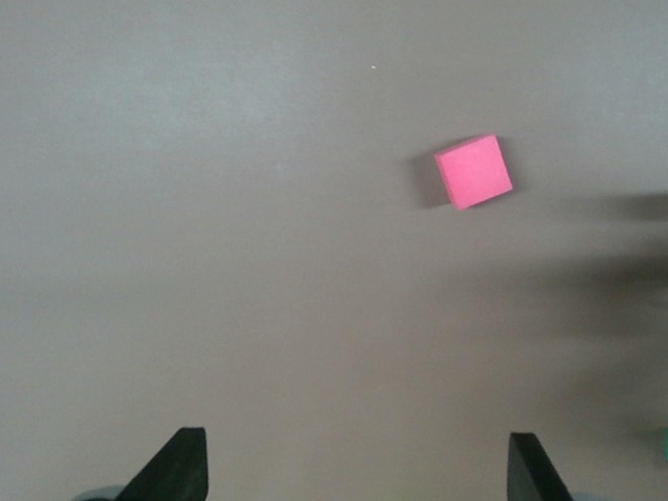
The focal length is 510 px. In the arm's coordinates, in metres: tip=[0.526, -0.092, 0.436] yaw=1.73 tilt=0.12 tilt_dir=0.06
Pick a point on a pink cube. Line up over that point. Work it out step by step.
Pink cube: pixel (472, 168)
Going straight down, the gripper lands at: (385, 240)
Offset right in the image ≈ 0.091 m
Offset up in the image ≈ 0.083 m
Image right, in the arm's axes = (cos(yaw), sin(yaw)) = (cos(1.73), sin(1.73)) = (-0.159, 0.987)
Image up, in the arm's axes = (-sin(yaw), cos(yaw)) = (-0.987, -0.159)
Move = offset right · image right + offset up · image up = 0.091 · (-0.159, 0.987) + 0.083 · (-0.987, -0.159) = (-0.096, 0.077) m
Goal = tip + move = (0.526, -0.092) + (-0.096, 0.077) = (0.430, -0.015) m
Length of the move = √((-0.096)² + 0.077²) = 0.123 m
Lined up before the move (within 0.02 m)? 0.123 ≥ 0.02, so no
